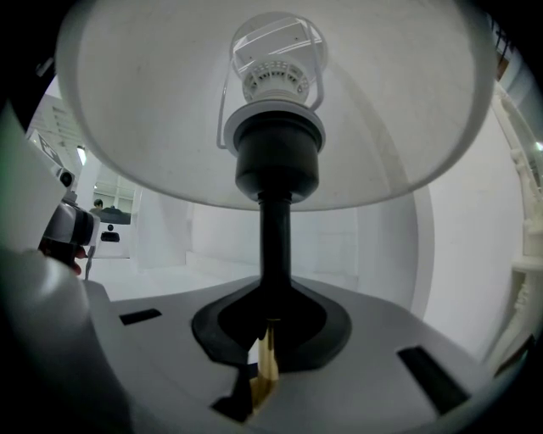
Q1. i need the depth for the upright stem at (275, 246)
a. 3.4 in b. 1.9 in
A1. a

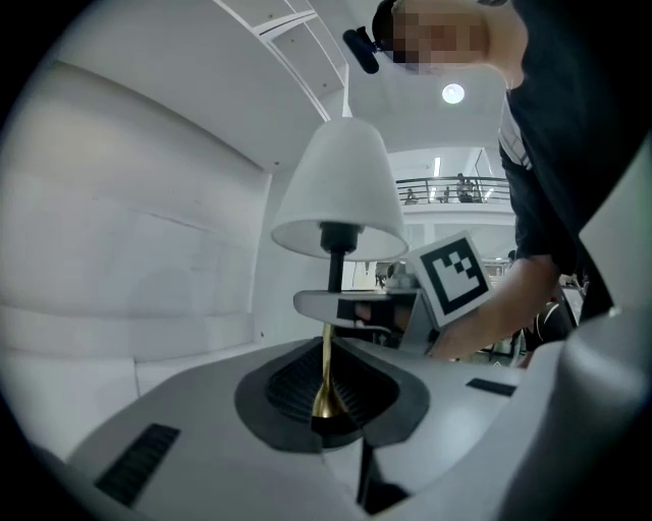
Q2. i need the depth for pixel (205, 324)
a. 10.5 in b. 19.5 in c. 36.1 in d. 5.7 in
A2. a

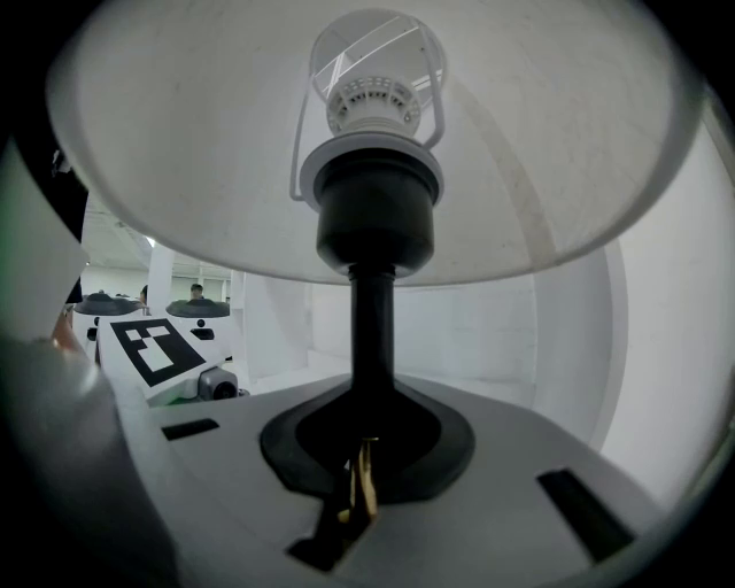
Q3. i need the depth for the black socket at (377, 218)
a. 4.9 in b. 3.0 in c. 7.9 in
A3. b

